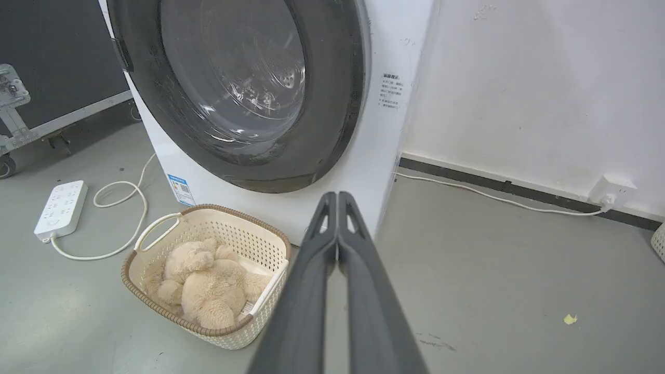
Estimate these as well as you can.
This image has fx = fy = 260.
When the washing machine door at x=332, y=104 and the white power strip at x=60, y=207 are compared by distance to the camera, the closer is the washing machine door.
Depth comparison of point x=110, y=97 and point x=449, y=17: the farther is point x=110, y=97.
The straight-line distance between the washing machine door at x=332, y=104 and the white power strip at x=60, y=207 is 94.1 cm.
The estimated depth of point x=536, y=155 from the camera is 82.2 cm.
